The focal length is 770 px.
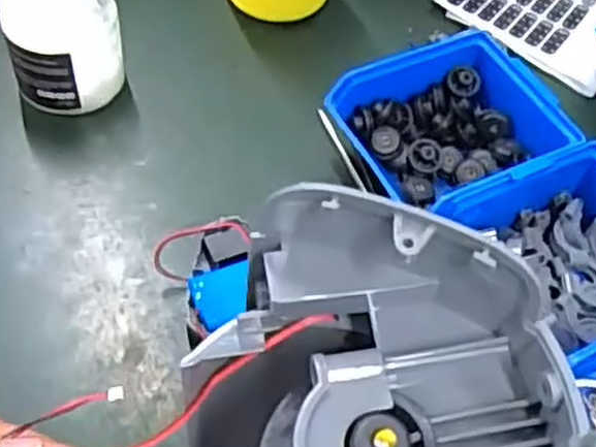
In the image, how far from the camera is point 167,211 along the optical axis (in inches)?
20.25

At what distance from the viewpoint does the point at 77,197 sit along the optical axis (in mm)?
519

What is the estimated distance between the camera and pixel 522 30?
647 mm

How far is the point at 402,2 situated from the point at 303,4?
0.11 metres

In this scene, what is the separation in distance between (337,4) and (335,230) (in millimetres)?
547

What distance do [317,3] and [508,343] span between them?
1.616 feet

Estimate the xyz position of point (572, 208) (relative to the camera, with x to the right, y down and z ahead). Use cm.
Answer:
(18.3, -1.1, 50.9)

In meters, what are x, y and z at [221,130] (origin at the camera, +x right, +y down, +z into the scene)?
(-0.055, -0.068, 0.554)

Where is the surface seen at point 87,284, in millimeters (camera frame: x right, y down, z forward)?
(-128, 36, 483)

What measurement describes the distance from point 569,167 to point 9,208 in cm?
36.6

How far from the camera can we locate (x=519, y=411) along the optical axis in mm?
158

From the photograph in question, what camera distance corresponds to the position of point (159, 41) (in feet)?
2.06

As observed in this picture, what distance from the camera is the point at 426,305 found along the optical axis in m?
0.17

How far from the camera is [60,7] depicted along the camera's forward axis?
0.52m

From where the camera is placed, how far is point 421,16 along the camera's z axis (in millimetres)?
661

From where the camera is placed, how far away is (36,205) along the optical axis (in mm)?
514
